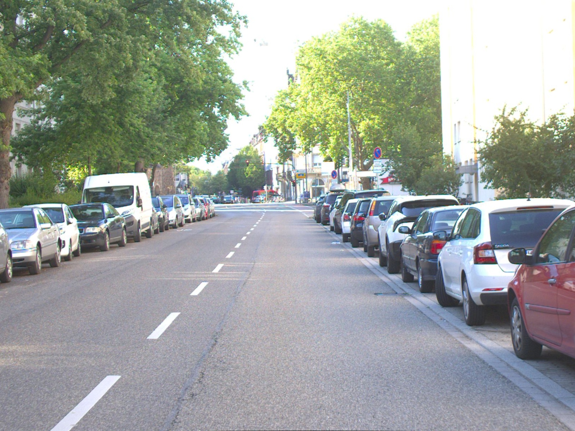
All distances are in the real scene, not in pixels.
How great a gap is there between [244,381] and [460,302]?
6.78 metres

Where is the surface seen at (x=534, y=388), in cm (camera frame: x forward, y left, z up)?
(1020, -205, -142)

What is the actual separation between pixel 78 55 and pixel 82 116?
1525 cm

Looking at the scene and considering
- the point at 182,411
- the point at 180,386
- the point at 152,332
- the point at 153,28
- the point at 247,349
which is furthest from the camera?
the point at 153,28

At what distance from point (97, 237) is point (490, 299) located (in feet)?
75.7

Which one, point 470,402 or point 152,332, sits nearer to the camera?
point 470,402

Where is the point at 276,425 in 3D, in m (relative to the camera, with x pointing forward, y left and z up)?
(8.70, 0.08, -1.47)

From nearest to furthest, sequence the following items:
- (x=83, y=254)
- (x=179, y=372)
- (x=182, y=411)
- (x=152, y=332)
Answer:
(x=182, y=411), (x=179, y=372), (x=152, y=332), (x=83, y=254)

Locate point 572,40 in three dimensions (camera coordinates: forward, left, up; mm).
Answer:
(54574, -12663, 7750)

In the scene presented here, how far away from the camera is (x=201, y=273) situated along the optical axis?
2579cm

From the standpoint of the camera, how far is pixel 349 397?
9.82 meters

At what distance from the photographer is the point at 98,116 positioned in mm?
61717

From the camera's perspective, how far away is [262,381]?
10.7 m

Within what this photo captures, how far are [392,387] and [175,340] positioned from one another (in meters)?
4.17

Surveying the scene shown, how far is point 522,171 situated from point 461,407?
37930mm

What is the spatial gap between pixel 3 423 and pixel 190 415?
1.33 metres

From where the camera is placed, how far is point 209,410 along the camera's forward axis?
9249 millimetres

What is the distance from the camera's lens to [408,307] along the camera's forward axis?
17.8 m

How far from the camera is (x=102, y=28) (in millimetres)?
44499

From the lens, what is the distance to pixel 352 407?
935 cm

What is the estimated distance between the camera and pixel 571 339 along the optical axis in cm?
985

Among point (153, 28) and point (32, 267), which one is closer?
point (32, 267)

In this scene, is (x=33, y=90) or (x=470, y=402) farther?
(x=33, y=90)
